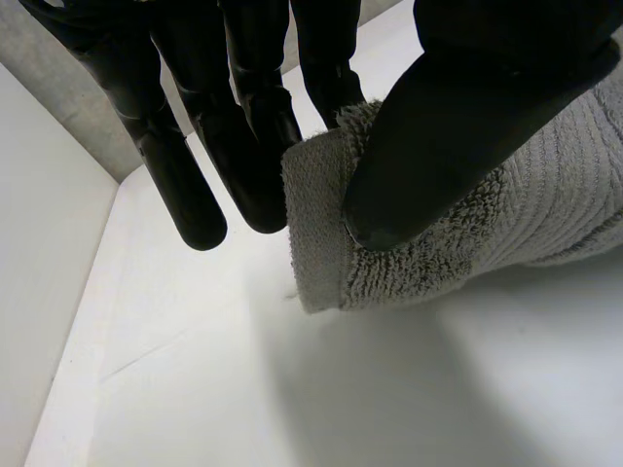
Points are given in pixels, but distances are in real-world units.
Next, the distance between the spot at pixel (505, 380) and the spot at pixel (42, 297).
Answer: About 45.4 centimeters
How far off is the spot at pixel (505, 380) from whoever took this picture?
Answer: About 17.4 centimeters
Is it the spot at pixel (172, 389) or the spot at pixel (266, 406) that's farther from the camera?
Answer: The spot at pixel (172, 389)
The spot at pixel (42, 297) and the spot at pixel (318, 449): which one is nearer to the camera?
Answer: The spot at pixel (318, 449)
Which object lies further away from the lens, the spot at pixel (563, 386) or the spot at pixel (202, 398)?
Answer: The spot at pixel (202, 398)
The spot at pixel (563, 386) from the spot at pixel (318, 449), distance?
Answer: About 11.6 centimeters
